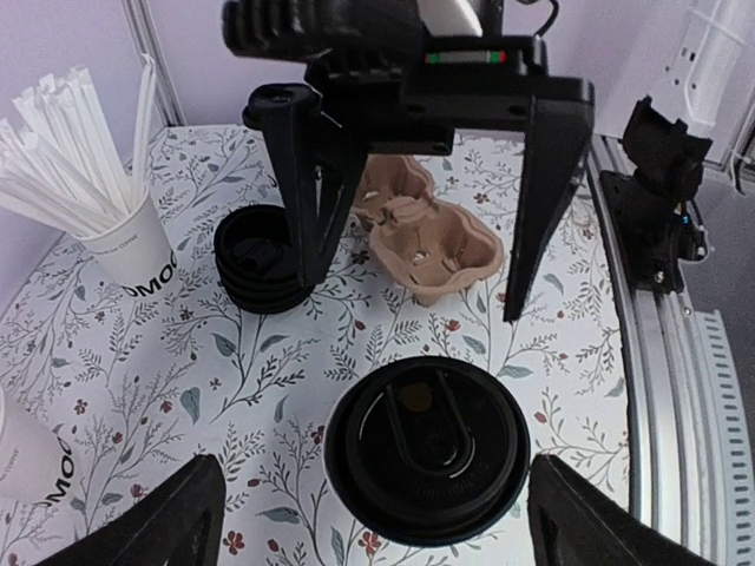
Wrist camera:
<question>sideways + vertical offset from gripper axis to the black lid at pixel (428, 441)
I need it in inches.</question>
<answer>The in-plane displacement from the gripper axis to the black lid at pixel (428, 441) amounts to 0.8 in right and 1.5 in down.</answer>
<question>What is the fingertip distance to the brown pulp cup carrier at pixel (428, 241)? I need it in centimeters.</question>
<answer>It measures 31.2 cm.</answer>
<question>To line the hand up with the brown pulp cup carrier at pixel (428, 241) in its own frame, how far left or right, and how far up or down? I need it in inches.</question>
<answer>The in-plane displacement from the gripper axis to the brown pulp cup carrier at pixel (428, 241) amounts to 2.0 in right and 1.9 in down.</answer>
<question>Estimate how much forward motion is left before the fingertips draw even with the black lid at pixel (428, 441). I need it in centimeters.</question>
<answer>The black lid at pixel (428, 441) is 4.6 cm ahead.</answer>
